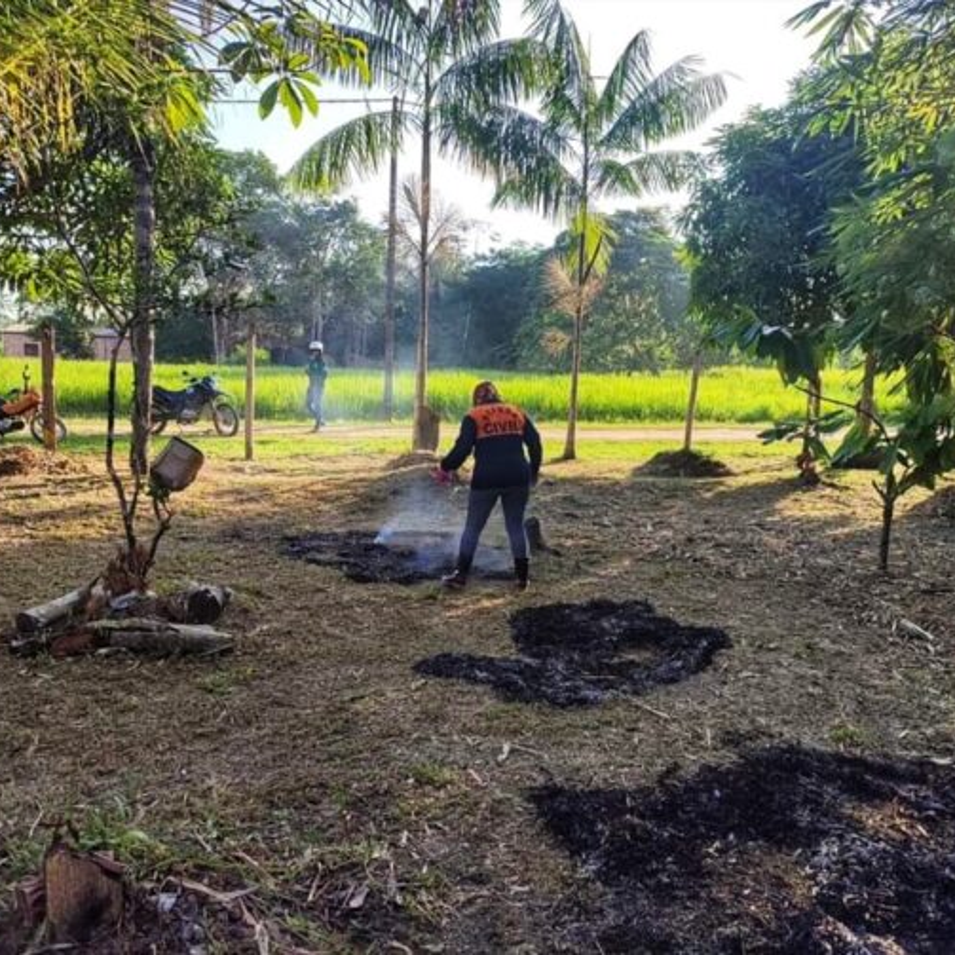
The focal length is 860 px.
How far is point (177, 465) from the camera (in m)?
4.75
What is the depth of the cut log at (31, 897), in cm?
216.0
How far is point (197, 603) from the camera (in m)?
4.66
